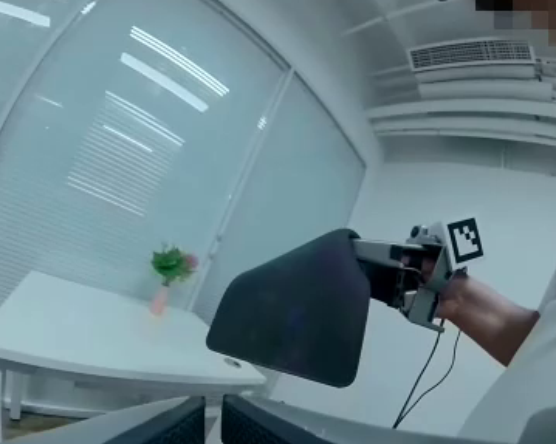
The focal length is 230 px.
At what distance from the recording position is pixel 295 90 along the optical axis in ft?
5.231

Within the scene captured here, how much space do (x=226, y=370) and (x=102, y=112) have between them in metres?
1.147

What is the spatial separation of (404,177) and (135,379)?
253.0 cm

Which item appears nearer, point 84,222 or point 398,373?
point 84,222

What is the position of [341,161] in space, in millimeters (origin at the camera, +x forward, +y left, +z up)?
(1997, -525, 500)

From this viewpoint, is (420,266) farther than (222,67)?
No

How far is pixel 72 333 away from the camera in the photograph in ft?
1.267

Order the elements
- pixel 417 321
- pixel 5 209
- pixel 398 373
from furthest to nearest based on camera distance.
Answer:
pixel 398 373
pixel 5 209
pixel 417 321

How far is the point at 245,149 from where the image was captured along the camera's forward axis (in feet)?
4.368

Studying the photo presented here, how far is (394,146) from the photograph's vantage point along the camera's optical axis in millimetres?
2488

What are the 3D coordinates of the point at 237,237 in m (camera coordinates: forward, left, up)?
(1.321, 0.226, -0.085)

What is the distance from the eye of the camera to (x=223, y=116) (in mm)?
1227

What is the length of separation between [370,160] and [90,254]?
238.5cm

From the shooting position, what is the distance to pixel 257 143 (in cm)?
137.9

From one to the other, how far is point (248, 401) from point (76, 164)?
1.084 metres

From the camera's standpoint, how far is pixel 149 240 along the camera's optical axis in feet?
3.189

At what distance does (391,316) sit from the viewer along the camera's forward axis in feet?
5.608

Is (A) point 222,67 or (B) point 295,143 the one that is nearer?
(A) point 222,67

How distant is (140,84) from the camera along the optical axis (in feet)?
2.995

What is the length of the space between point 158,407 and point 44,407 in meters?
1.410

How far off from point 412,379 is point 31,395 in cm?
237.3

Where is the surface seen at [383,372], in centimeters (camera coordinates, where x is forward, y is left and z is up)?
(151.8, -85.1, -106.5)

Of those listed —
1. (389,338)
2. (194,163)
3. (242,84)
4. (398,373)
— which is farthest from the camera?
(389,338)
